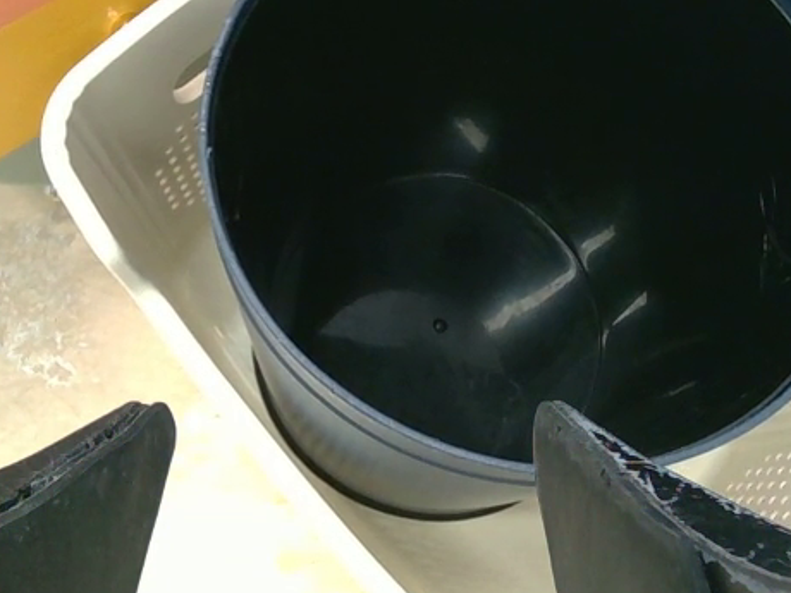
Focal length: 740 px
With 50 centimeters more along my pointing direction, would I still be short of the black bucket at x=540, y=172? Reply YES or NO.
NO.

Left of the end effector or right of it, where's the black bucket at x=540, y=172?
Right.

